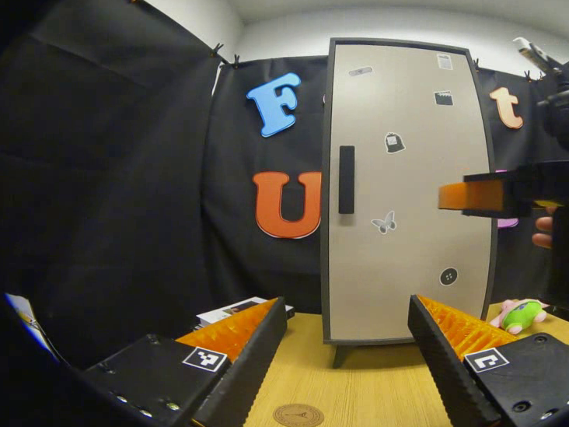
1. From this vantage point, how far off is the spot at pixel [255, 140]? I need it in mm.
About 1021 millimetres
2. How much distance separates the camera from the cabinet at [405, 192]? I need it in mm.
About 440 millimetres
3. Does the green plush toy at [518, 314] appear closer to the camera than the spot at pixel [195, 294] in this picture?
Yes
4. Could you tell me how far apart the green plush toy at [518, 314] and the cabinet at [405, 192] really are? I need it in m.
About 0.493 metres
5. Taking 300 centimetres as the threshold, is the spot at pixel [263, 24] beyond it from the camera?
No
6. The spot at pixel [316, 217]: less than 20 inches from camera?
No
